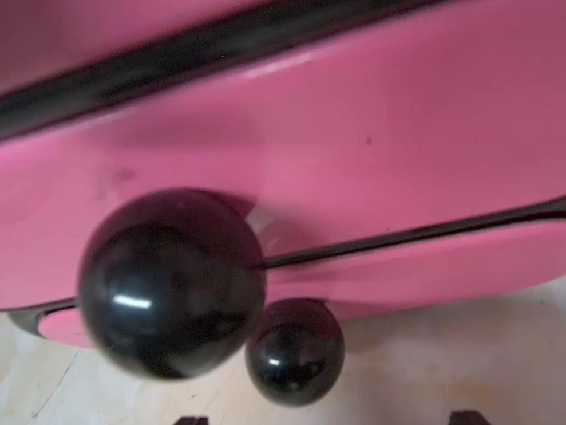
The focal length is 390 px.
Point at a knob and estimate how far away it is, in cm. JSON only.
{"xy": [173, 277], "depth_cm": 6.0}
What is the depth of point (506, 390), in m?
0.130
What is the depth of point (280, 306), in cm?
11.5
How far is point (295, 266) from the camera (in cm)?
9.8
